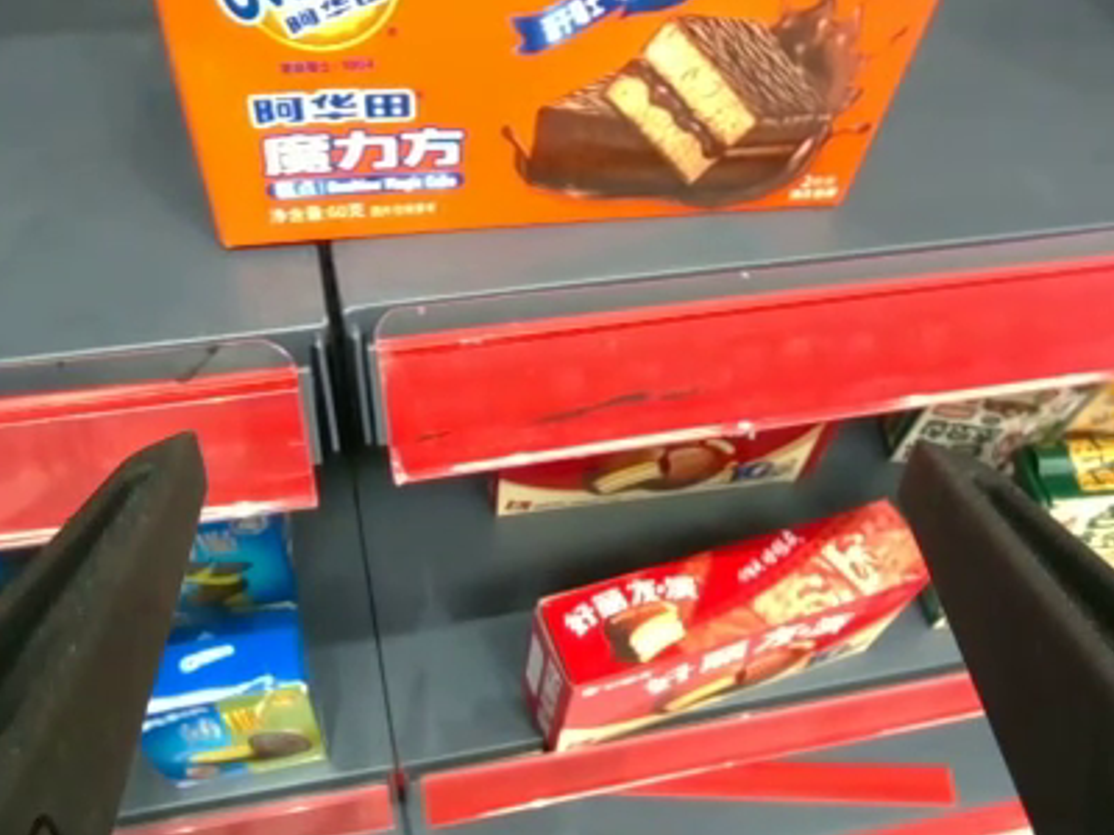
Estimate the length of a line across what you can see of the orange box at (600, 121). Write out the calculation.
Physical size ≈ 18.6 cm
Edges: (185, 121), (881, 121)
Size in pixels = 881 − 185 = 696 px
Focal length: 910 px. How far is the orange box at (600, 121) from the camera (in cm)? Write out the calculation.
Distance = focal length × physical size / size in pixels = 910 × 18.6 / 696 = 24.3 cm
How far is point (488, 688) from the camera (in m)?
0.62
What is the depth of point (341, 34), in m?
0.21
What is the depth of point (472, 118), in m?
0.23
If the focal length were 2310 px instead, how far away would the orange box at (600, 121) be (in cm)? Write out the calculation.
Distance = focal length × physical size / size in pixels = 2310 × 18.6 / 696 = 61.7 cm
